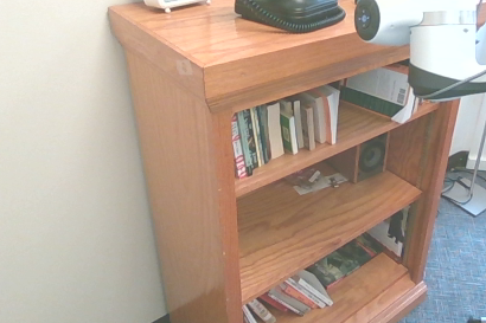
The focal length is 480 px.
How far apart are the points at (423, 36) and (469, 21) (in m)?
0.067
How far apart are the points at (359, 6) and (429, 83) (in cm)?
16.3
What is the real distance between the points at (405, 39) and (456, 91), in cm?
13.0
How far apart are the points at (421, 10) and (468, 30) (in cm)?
7.4
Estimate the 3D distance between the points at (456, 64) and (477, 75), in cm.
3.2
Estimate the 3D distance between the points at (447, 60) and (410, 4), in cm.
9.8
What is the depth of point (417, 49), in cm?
70.5
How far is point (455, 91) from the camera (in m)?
0.692
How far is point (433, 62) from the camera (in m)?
0.690
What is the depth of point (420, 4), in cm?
68.5
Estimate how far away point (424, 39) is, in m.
0.692
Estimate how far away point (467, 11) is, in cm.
67.7
